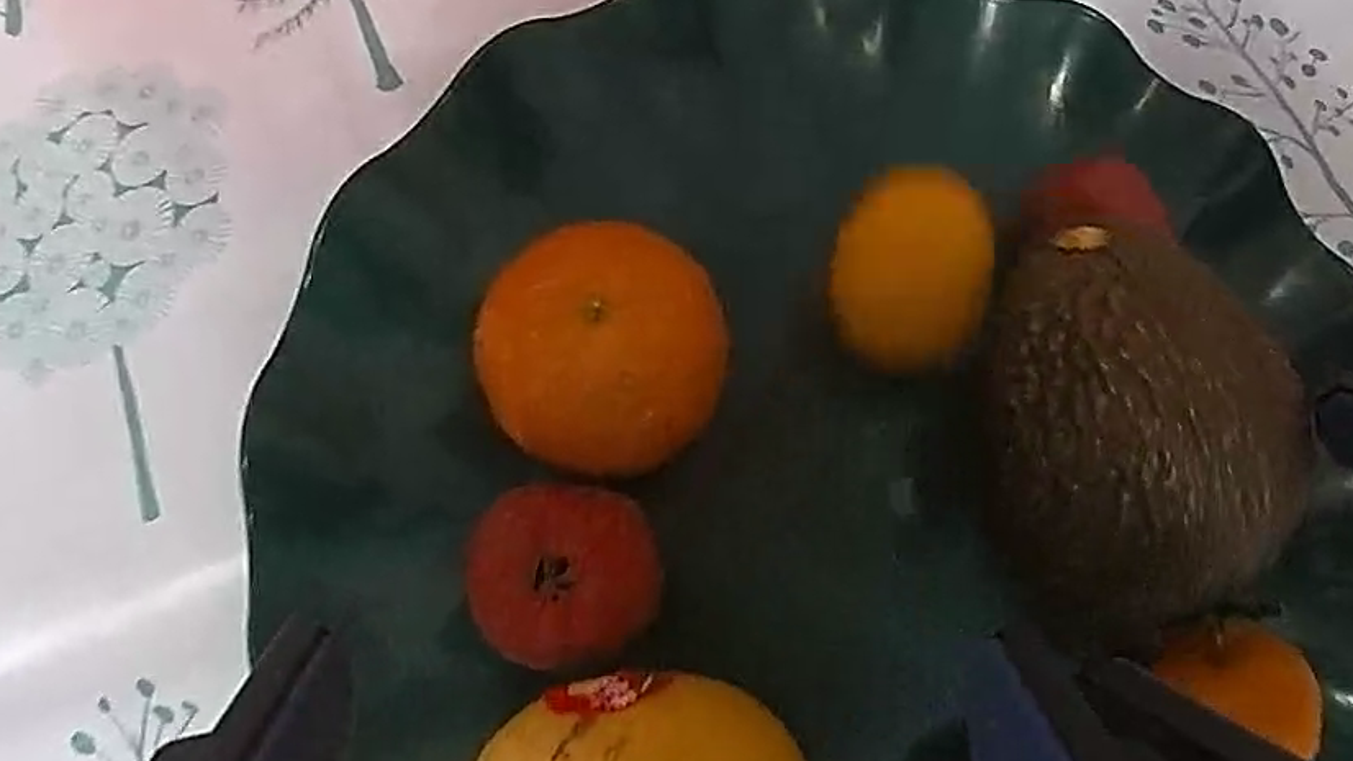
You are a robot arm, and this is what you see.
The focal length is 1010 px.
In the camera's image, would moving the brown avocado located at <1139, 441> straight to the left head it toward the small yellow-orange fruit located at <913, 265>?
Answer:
yes
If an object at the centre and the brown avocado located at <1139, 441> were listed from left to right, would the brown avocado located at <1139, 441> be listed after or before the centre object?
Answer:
after
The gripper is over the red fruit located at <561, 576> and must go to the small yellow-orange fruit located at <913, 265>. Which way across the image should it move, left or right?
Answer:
right
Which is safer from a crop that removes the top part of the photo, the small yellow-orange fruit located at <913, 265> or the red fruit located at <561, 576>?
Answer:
the red fruit
